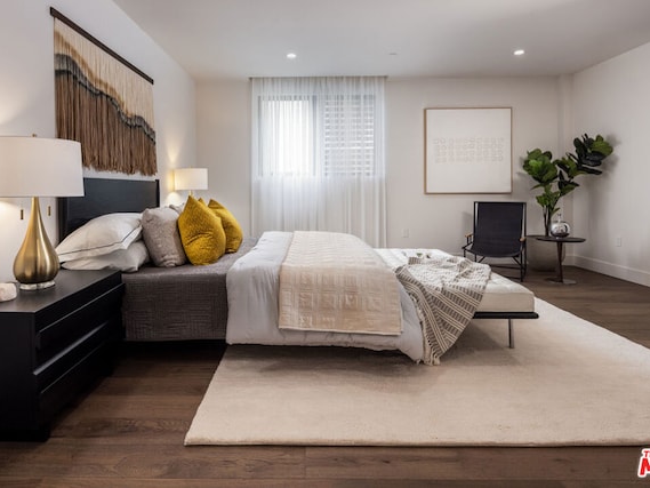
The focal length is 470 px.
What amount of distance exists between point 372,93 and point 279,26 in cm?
217

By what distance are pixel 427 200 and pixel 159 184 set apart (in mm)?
3543

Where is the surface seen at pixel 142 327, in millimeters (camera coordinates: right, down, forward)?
(-1075, 491, 2745)

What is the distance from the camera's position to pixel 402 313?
2.60 metres

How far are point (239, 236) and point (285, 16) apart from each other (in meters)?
1.99

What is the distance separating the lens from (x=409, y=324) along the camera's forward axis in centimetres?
259

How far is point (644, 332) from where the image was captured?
11.0 feet

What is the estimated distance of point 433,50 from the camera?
513 cm

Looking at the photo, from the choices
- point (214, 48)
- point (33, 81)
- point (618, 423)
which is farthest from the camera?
point (214, 48)

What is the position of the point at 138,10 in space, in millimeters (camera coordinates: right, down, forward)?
(-1567, -1962, 3928)

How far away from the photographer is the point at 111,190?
11.7 ft

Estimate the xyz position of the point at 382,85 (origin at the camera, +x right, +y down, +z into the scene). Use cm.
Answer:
(77, -213, 624)

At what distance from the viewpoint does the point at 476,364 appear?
2703mm

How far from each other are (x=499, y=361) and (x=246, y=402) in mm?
1502

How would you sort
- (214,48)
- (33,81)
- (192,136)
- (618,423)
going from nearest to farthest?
(618,423)
(33,81)
(214,48)
(192,136)

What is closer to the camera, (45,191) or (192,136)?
(45,191)

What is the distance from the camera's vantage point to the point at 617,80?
17.8 ft

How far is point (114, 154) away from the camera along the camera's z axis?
3.66 meters

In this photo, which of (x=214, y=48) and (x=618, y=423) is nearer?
(x=618, y=423)

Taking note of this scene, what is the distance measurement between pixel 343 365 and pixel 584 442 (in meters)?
1.26

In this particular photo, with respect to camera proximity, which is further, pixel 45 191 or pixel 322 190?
pixel 322 190

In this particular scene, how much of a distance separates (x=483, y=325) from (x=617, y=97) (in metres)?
3.75

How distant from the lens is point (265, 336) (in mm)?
2600
